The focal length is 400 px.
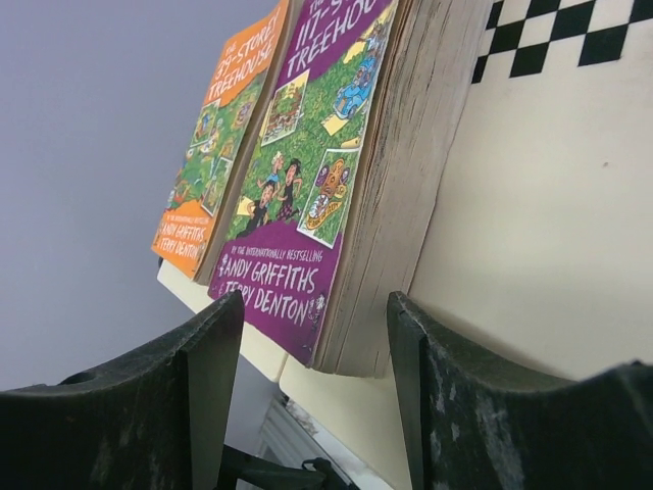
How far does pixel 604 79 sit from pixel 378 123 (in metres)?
0.075

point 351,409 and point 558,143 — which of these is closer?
point 558,143

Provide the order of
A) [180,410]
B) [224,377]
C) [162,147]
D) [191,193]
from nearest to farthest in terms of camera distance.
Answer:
1. [180,410]
2. [224,377]
3. [191,193]
4. [162,147]

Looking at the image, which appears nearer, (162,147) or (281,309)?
(281,309)

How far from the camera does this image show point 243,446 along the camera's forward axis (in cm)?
89.1

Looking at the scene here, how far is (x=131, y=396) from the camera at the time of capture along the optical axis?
66 millimetres

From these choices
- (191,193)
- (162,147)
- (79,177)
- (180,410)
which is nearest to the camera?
(180,410)

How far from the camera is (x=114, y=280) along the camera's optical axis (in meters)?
0.650

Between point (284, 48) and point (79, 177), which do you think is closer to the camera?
point (284, 48)

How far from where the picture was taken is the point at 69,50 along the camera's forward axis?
0.549 m

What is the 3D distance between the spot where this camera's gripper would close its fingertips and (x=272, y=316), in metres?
0.030

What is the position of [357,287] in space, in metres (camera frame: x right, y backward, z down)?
(0.010, -0.150, 0.015)

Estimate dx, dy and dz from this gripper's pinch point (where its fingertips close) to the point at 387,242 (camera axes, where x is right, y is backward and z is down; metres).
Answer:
(0.028, -0.006, -0.022)

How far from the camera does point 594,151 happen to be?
125 millimetres

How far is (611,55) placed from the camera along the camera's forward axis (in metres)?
0.131

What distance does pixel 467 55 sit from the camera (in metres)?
0.168

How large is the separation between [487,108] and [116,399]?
0.526ft

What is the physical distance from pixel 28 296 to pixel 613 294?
71.0 cm

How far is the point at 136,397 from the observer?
68mm

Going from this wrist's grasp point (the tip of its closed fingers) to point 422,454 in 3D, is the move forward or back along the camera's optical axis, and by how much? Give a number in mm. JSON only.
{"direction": "back", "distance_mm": 56}

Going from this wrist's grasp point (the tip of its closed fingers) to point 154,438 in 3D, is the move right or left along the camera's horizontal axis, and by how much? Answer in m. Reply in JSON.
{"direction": "left", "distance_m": 0.027}

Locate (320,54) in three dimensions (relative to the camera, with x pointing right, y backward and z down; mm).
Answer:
(-4, -204, -99)

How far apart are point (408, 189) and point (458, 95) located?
0.159 feet

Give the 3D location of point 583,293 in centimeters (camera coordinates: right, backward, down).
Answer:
(7.4, -11.6, 1.3)

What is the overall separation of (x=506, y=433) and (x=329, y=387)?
0.432ft

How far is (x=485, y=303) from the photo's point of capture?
0.450 feet

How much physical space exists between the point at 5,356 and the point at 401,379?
697 millimetres
